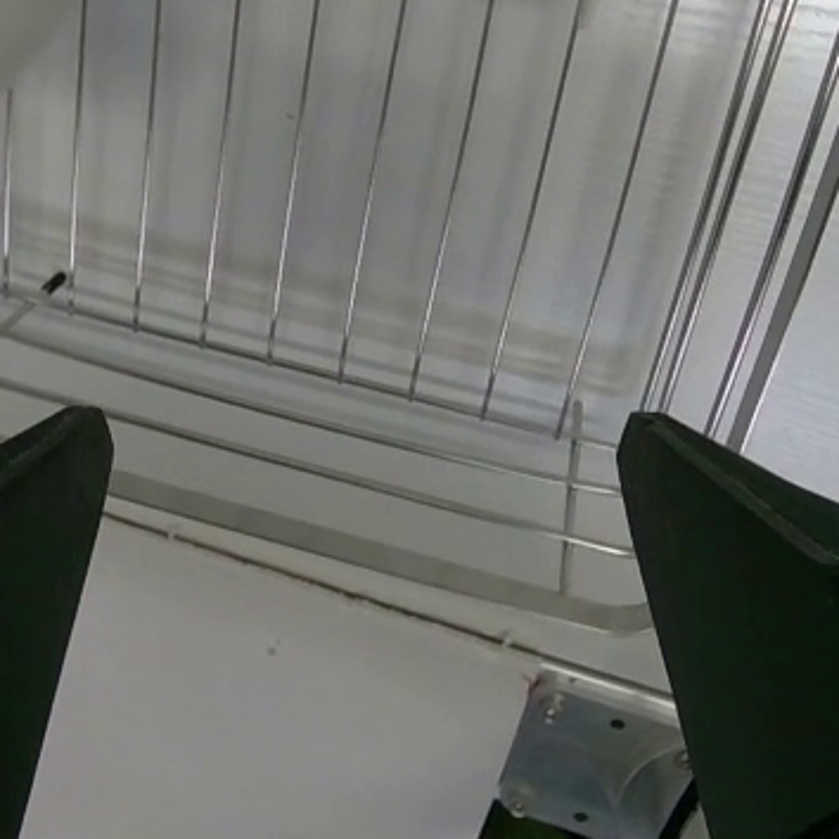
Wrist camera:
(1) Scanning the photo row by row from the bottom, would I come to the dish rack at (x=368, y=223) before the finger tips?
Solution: No.
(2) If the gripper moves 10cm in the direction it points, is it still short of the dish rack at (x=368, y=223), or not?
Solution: Yes.
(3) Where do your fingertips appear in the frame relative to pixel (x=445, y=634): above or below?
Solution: Above.
